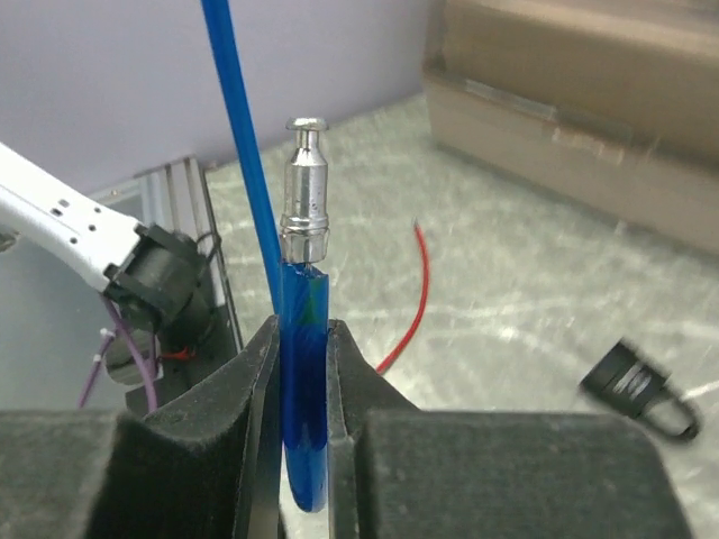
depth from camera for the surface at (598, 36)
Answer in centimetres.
It's roughly 43.0 cm from the lens.

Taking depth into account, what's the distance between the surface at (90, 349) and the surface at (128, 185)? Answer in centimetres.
About 26.7 cm.

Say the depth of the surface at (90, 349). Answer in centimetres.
54.2 cm from the camera.

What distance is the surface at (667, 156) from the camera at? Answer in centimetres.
Approximately 45.5 cm.

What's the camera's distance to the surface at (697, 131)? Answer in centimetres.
I'd estimate 43.5 cm.

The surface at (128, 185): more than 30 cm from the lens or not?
yep

